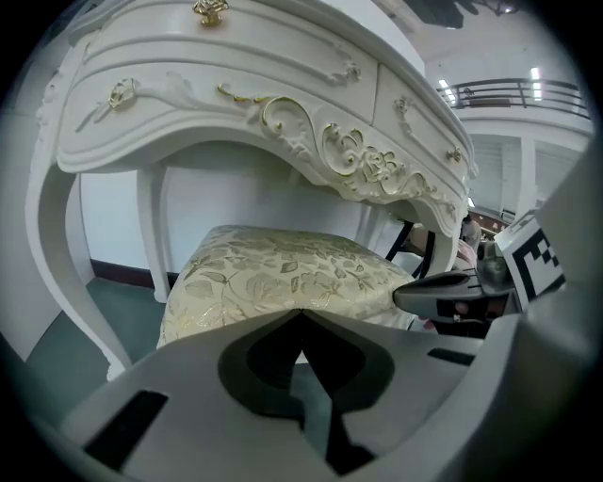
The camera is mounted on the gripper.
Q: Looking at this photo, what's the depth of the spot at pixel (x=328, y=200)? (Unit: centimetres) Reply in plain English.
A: The spot at pixel (x=328, y=200) is at a depth of 62.0 centimetres.
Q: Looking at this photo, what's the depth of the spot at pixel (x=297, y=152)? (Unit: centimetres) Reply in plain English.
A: The spot at pixel (x=297, y=152) is at a depth of 11.6 centimetres.
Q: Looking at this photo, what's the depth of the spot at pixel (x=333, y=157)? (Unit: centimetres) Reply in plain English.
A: The spot at pixel (x=333, y=157) is at a depth of 12.7 centimetres.
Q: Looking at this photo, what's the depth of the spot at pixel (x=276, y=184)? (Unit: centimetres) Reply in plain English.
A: The spot at pixel (x=276, y=184) is at a depth of 52.7 centimetres.
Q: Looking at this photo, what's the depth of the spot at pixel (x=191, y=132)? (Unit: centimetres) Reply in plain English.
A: The spot at pixel (x=191, y=132) is at a depth of 8.2 centimetres.
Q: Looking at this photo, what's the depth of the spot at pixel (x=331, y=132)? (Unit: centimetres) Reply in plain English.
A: The spot at pixel (x=331, y=132) is at a depth of 11.6 centimetres.
